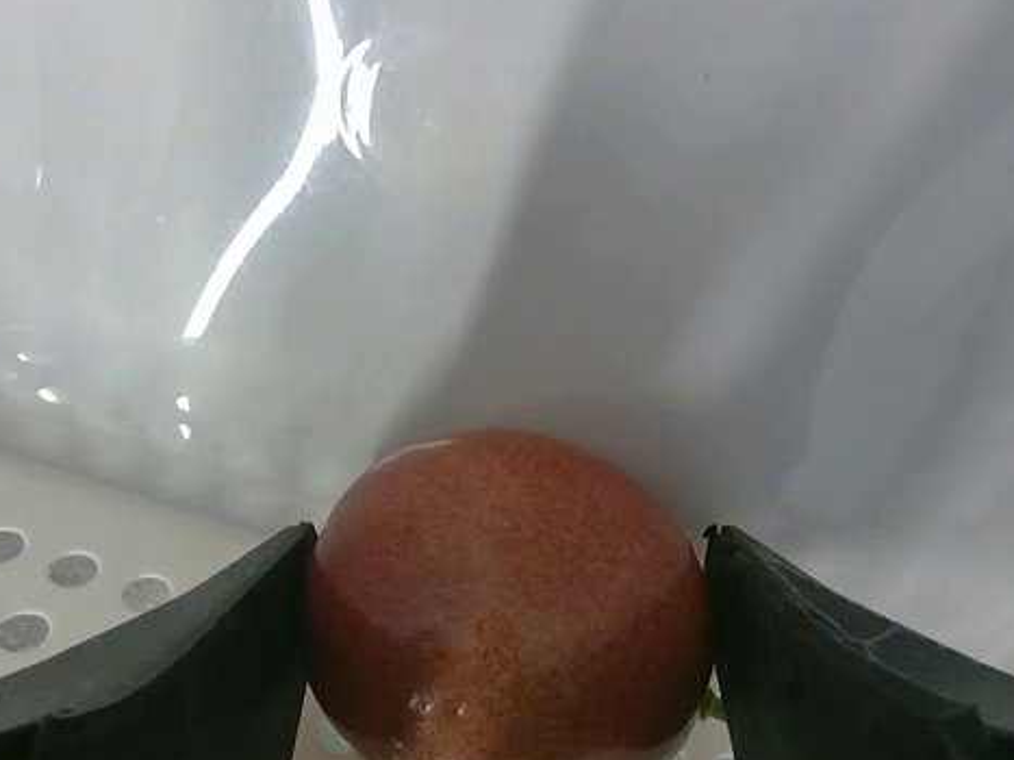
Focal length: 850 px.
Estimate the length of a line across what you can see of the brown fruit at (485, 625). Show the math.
Actual size: about 6.0 cm
Edges: (309, 625), (708, 625)
Size in the image = 708 - 309 = 399 px
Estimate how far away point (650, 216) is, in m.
0.13
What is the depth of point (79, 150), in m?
0.14
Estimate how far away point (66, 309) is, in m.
0.15
